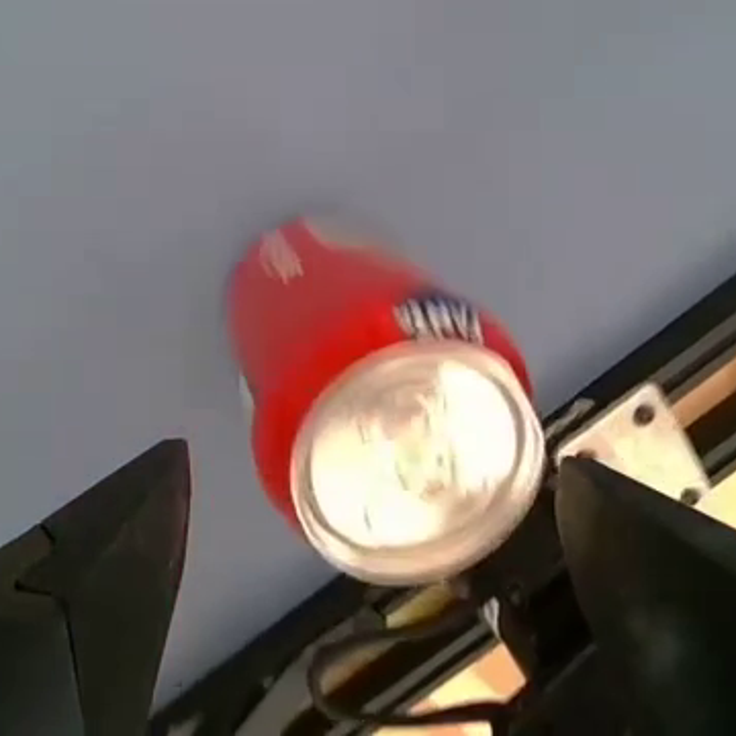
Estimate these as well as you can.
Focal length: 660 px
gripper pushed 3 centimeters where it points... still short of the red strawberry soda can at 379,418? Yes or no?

No

